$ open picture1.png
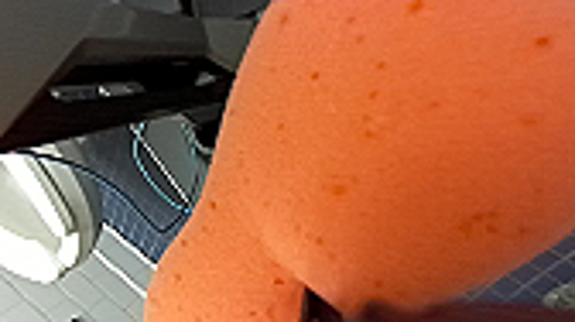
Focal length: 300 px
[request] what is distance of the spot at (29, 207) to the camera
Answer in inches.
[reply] I'd estimate 25.1in.
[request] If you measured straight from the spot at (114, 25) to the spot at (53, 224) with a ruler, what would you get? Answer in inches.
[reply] It's about 21.4in.
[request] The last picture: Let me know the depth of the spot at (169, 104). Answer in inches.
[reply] 9.2in or so.
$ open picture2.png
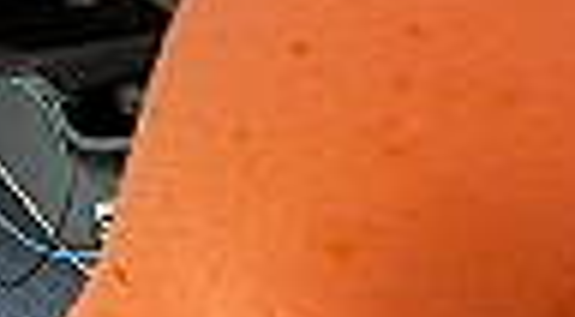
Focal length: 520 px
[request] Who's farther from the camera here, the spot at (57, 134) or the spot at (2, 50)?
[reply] The spot at (57, 134) is farther.
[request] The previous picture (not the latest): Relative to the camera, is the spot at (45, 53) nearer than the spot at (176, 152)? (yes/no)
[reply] yes
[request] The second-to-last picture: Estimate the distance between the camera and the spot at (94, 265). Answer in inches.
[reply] The depth is 41.1in.
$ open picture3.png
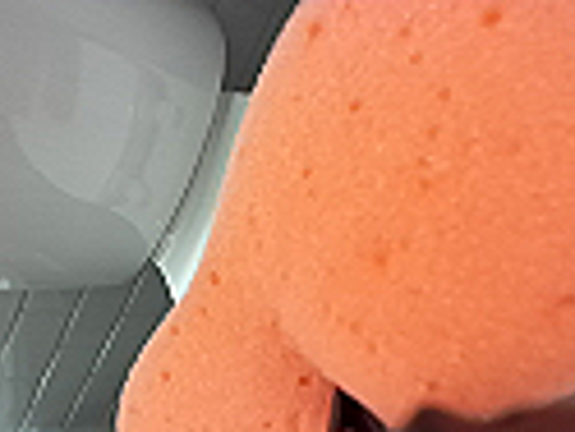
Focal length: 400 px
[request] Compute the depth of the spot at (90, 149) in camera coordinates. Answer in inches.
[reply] Around 14.2in.
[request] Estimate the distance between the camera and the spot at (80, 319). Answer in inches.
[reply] Roughly 27.9in from the viewpoint.
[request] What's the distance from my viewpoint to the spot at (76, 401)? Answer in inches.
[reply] The depth is 32.4in.
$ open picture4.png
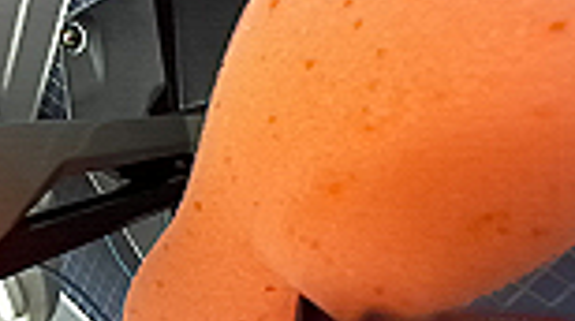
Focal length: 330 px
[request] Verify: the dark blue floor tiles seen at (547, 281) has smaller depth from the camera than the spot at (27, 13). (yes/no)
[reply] yes
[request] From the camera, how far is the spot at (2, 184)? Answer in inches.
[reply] 6.1in or so.
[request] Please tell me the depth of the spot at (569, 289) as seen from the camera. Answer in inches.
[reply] Looks like 21.3in.
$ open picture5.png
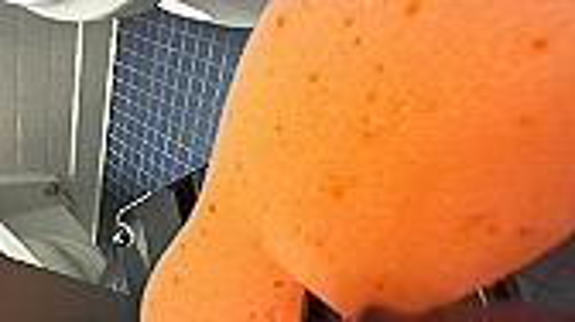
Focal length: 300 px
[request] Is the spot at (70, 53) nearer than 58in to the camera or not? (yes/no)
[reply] yes
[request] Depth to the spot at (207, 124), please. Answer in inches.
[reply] Depth: 33.4in.
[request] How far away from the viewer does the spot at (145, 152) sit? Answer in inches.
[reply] The camera is 39.7in from the spot at (145, 152).
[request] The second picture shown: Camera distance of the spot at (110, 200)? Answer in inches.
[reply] Around 18.6in.
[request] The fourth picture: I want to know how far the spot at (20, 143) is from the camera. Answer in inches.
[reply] Looks like 6.4in.
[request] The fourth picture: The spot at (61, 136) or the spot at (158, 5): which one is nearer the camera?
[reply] The spot at (61, 136) sits closer.
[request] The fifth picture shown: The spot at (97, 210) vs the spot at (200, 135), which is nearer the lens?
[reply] The nearer one is the spot at (200, 135).
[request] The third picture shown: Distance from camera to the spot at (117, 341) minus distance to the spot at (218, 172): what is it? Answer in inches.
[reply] It's 14.9in farther away.
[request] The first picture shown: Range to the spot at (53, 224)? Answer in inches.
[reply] It's roughly 22.5in from the lens.
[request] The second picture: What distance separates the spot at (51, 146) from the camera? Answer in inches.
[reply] I'd say 18.8in.
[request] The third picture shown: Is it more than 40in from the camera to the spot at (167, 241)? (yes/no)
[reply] no
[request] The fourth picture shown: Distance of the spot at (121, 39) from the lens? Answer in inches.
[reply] The spot at (121, 39) sits about 20.5in away.
